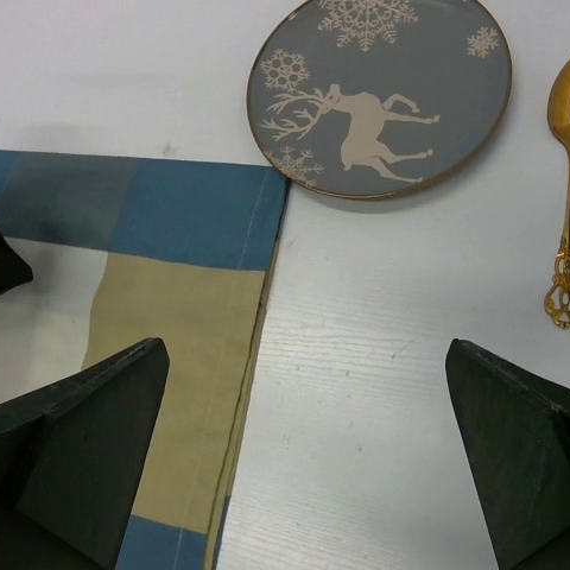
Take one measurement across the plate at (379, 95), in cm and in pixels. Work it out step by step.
Actual span ≈ 20.9 cm
Edge pixels: (246, 99), (507, 99)
Span in pixels = 507 - 246 = 261 px
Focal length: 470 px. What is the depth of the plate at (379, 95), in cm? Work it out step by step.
Depth = focal length * actual span / span in pixels = 470 * 20.9 / 261 = 37.6 cm
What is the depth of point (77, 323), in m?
0.391
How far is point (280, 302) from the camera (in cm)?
36.2
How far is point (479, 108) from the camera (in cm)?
35.4
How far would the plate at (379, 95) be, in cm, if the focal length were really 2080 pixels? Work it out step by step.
Depth = focal length * actual span / span in pixels = 2080 * 20.9 / 261 = 166.6 cm
